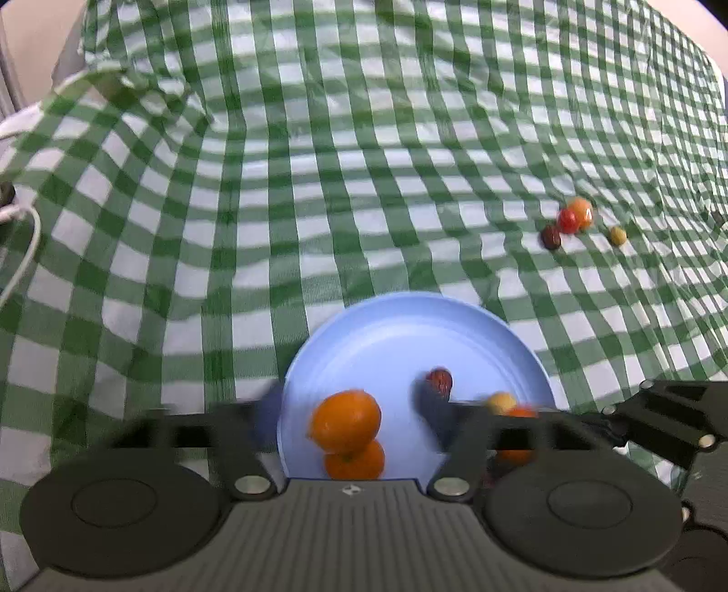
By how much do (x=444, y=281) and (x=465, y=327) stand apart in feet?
0.198

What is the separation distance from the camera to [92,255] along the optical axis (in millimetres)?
204

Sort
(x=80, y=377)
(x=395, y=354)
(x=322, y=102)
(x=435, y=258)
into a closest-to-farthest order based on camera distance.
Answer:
1. (x=80, y=377)
2. (x=395, y=354)
3. (x=435, y=258)
4. (x=322, y=102)

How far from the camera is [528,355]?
23.6 centimetres

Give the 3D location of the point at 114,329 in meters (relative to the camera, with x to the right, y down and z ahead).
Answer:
(-0.170, 0.019, 0.196)

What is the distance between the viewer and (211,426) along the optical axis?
3.17 inches

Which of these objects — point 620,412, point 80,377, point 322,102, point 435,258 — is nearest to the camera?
point 620,412

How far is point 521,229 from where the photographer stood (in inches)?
13.95

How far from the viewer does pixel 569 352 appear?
0.262 m

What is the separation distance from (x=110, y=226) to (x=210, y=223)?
0.113m

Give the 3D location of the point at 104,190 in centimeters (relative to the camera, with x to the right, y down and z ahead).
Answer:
(-22.6, -10.2, 23.2)

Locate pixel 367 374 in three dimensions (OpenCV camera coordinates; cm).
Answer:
(1.0, 5.2, 24.3)

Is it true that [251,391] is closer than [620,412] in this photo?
No

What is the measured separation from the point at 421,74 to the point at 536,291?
0.373 meters

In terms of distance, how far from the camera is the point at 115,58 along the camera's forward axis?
300mm

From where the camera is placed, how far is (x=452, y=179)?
0.399 meters

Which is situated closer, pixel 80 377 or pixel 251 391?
pixel 80 377

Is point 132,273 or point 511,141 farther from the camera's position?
point 511,141

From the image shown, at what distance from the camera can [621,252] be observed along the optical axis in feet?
1.130

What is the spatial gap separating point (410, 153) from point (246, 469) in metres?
0.447

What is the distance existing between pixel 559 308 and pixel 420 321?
0.505 ft

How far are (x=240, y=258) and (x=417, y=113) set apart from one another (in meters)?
0.344

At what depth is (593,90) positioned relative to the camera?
1.468 ft
